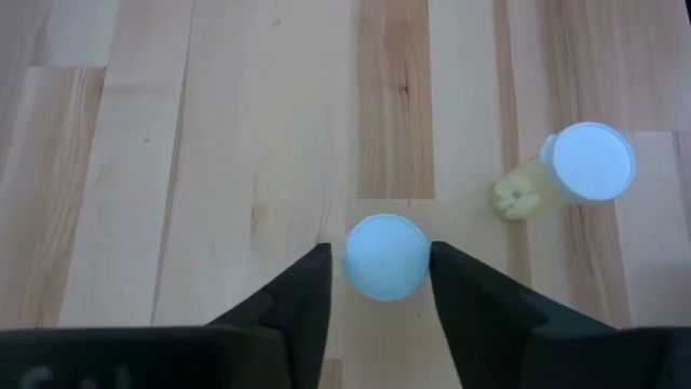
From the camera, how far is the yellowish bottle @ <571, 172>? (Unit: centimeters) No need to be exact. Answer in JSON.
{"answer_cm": 11}
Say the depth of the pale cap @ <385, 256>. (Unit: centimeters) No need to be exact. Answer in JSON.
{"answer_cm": 10}
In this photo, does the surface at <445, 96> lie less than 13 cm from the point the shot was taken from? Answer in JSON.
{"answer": false}
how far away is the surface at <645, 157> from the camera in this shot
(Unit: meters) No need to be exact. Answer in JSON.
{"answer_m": 0.17}
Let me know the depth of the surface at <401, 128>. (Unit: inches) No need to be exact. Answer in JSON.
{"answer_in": 7}
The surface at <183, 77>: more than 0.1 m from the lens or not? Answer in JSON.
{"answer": true}
